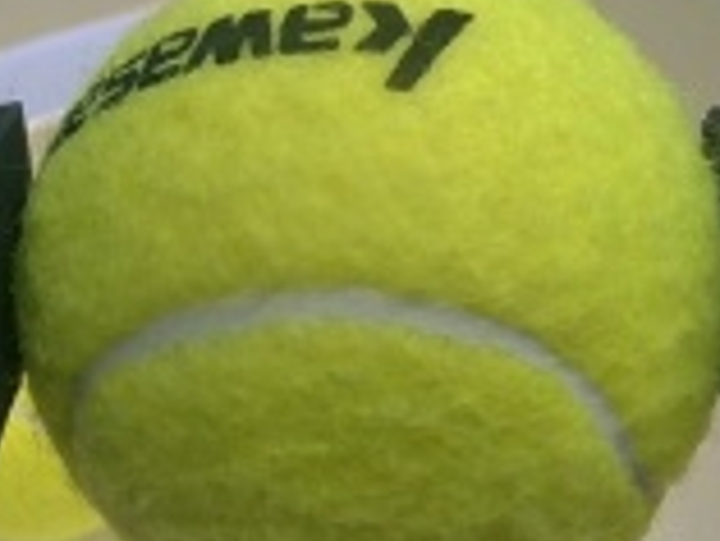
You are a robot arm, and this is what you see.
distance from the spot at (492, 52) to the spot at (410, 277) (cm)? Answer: 1.7
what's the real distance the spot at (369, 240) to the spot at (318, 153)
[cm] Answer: 0.6
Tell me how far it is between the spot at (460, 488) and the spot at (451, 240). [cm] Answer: 1.7
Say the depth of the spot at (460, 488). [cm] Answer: 6.7
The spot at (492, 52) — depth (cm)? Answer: 6.7
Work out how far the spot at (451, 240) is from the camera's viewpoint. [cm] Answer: 6.3
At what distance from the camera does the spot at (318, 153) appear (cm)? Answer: 6.3
